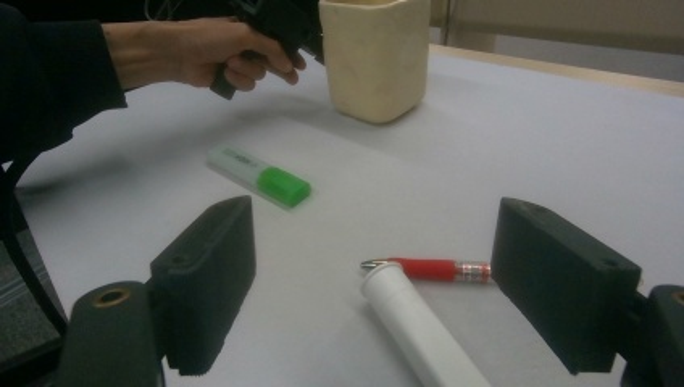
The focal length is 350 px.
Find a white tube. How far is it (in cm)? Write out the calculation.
Pixel: (441, 362)
Edges: (402, 348), (438, 321)
Size in pixels = sqrt((438 - 402)^2 + (348 - 321)^2) = 45 px
True size ≈ 2.1 cm
Depth = focal length * true size / size in pixels = 350 * 2.1 / 45 = 16.3 cm
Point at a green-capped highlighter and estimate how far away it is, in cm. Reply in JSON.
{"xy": [275, 183], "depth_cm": 27.6}
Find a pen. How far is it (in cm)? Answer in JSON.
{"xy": [421, 270], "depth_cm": 20.3}
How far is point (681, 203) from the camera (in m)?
0.234
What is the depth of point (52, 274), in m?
0.238
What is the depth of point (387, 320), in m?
0.172
